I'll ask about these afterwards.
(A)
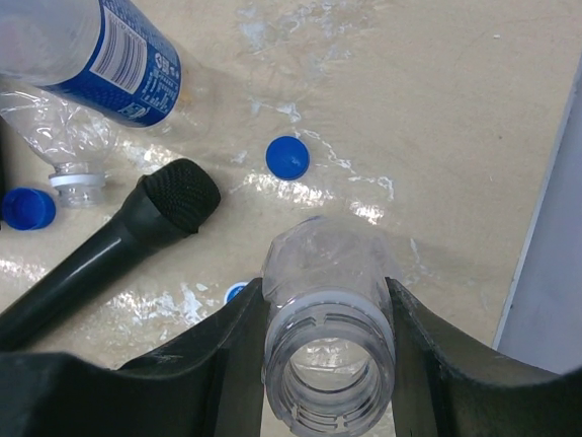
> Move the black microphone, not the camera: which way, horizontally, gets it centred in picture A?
right
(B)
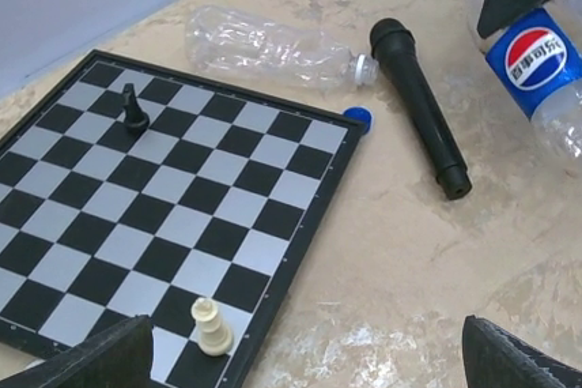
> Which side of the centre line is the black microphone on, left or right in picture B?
right
